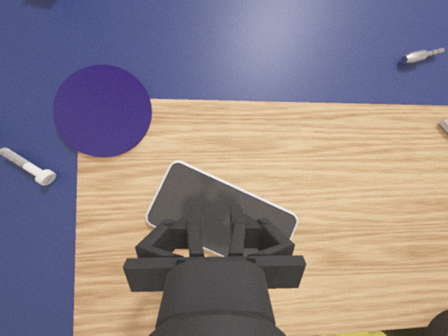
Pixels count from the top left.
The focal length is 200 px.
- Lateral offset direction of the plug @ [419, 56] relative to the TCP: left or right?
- right
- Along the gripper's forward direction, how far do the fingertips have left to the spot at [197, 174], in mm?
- roughly 71 mm
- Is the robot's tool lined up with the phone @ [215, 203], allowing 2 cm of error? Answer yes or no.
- no
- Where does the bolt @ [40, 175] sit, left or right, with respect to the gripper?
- left
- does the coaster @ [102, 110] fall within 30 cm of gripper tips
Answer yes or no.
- yes
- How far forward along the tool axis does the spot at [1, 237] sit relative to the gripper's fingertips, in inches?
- roughly 1.5 in
